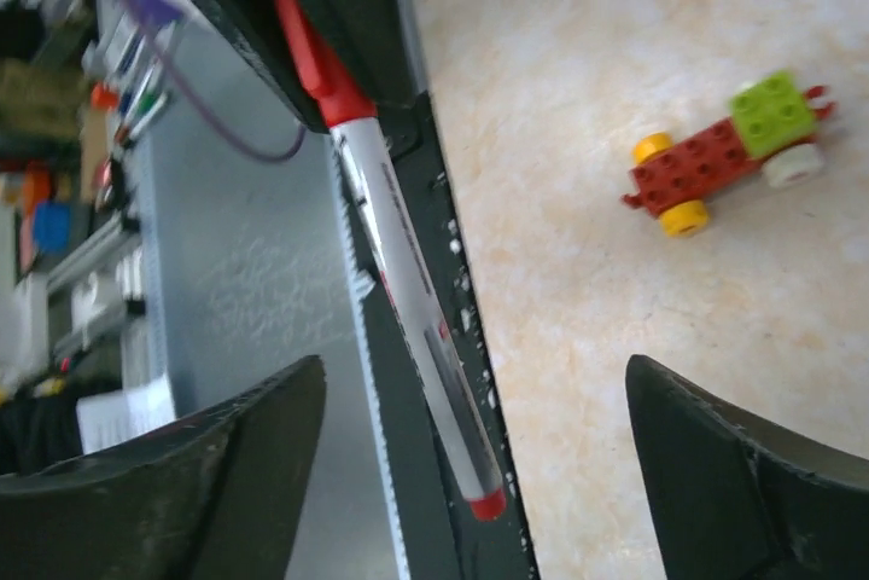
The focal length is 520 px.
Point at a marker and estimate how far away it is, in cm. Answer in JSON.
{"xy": [346, 108], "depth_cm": 10.5}
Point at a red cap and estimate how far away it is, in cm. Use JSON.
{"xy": [489, 506], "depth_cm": 13.0}
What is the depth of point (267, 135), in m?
0.58
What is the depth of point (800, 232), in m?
0.29
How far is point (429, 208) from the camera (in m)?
0.45
